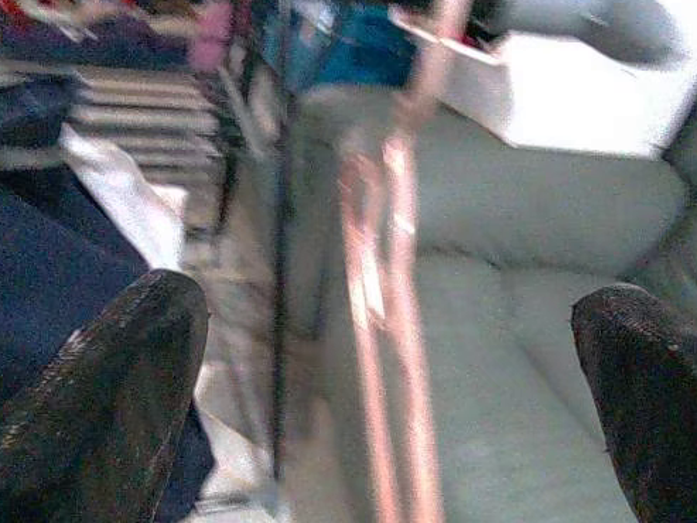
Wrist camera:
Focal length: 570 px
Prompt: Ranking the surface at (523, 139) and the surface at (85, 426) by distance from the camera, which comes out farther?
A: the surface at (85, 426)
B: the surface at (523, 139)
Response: B

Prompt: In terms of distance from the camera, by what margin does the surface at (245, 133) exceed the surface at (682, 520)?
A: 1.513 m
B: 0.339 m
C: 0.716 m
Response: C

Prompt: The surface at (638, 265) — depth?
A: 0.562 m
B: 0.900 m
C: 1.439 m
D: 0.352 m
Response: B

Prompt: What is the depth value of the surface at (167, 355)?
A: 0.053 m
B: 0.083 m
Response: B

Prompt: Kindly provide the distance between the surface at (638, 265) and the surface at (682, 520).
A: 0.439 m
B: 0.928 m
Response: B

